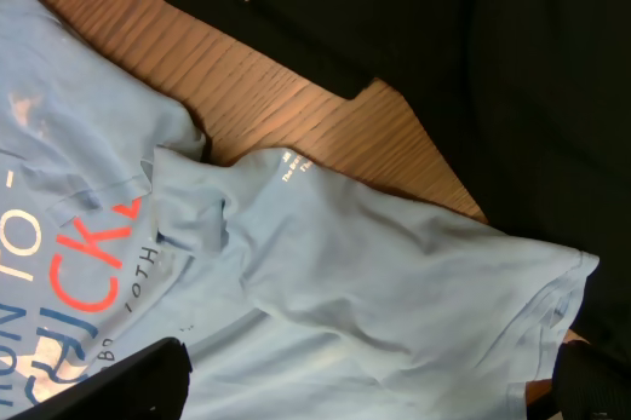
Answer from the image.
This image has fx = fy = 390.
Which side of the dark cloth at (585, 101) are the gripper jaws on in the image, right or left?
left
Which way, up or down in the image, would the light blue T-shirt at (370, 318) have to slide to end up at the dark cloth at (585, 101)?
up
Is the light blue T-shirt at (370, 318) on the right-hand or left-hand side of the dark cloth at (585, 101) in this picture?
left
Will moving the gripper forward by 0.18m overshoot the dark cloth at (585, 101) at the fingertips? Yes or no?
no
